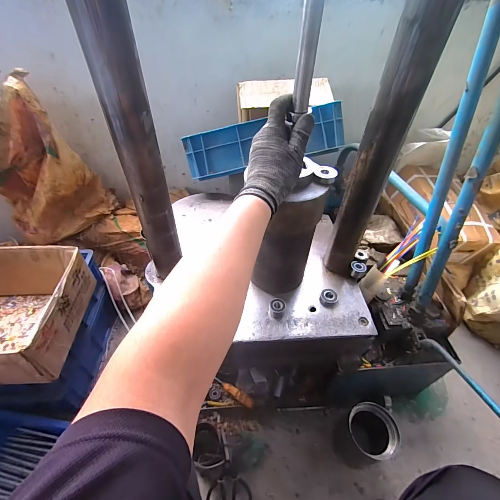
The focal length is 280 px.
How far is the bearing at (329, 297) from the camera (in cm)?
61.1
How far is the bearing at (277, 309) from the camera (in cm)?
57.5
